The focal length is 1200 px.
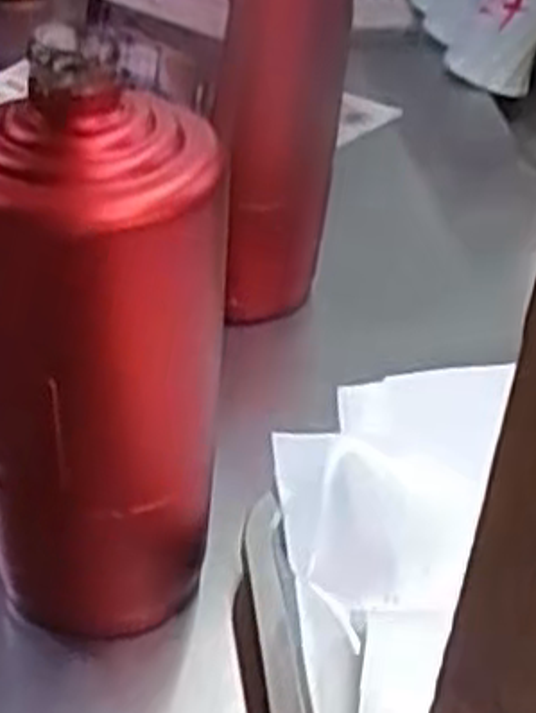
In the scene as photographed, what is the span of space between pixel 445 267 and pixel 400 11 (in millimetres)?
209

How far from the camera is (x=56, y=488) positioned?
362 millimetres

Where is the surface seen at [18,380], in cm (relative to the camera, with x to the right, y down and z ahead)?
(-7.2, 0.7, 34.1)

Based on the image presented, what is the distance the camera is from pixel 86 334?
0.32 meters

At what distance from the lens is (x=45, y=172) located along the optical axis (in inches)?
12.72

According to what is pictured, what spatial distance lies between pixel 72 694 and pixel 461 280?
59.5cm

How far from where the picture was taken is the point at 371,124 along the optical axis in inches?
32.01

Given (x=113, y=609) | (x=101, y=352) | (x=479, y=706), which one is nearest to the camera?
(x=479, y=706)

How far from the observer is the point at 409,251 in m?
0.91

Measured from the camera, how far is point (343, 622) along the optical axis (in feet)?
1.34

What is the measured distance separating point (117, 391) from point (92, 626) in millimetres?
110

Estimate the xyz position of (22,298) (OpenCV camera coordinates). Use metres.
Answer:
(-0.067, -0.016, 0.325)

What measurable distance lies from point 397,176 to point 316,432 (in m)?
0.42

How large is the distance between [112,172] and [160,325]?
43 mm

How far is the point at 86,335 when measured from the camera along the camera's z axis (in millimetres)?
321

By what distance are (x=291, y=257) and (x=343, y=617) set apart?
22.7 cm

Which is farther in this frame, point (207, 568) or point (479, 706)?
point (207, 568)

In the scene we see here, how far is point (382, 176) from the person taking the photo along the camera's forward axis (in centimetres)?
84.9

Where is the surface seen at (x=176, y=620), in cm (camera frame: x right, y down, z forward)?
(-3.3, 9.5, 42.0)

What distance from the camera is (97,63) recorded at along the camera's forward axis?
323 mm

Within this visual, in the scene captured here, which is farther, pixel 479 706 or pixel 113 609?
pixel 113 609

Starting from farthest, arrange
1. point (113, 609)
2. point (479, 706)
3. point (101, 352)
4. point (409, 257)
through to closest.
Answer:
point (409, 257) > point (113, 609) > point (101, 352) > point (479, 706)

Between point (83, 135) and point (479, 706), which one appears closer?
point (479, 706)
